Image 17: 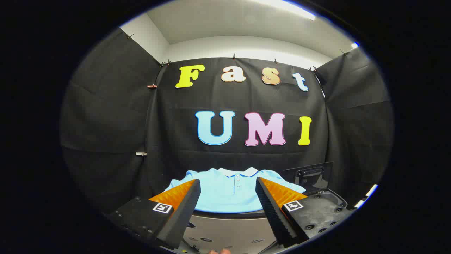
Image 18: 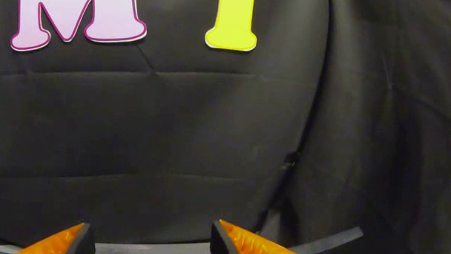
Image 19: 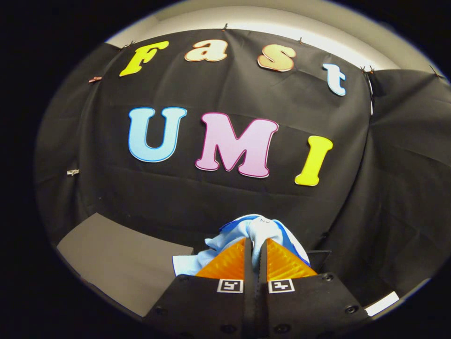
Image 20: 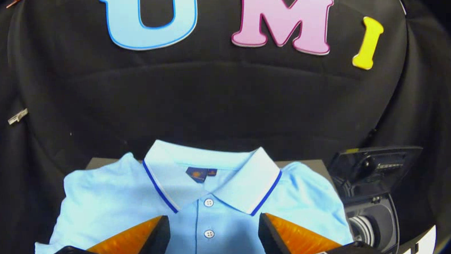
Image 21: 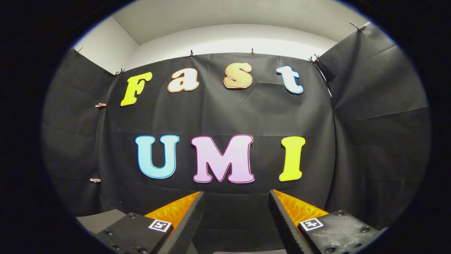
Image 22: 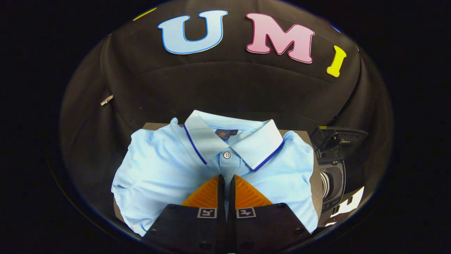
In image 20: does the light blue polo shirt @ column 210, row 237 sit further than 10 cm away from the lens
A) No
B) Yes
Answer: B
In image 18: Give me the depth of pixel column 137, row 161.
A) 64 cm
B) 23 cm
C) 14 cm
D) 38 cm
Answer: A
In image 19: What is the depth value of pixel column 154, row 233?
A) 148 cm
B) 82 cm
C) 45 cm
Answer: B
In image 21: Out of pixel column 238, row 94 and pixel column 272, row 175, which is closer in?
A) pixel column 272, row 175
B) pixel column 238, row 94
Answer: A
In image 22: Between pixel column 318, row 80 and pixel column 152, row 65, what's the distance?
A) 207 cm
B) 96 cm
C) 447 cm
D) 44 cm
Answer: B
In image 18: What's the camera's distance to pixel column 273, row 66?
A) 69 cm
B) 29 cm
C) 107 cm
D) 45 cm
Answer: A
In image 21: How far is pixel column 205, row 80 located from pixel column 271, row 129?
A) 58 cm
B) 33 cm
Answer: A
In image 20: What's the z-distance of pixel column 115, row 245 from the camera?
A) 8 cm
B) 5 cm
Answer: A
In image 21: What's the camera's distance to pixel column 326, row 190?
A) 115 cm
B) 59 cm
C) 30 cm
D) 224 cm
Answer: B
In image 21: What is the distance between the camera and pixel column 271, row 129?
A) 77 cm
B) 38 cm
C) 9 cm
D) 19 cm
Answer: A
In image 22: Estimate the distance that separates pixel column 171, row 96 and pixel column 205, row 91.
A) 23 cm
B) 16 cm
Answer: A
